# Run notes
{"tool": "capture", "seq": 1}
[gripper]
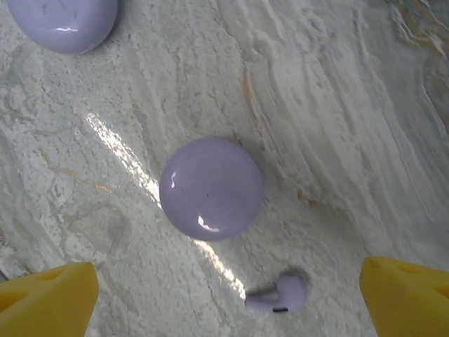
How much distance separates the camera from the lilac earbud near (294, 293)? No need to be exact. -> 14 centimetres.
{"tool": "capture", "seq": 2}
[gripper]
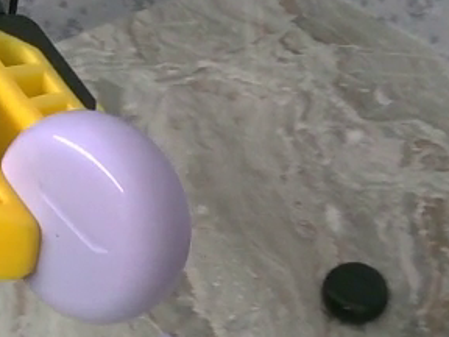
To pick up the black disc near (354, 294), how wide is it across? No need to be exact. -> 5 centimetres.
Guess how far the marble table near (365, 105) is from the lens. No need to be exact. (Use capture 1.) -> 13 centimetres.
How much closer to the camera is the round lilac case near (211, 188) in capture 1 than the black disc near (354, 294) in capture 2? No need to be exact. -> 31 centimetres.
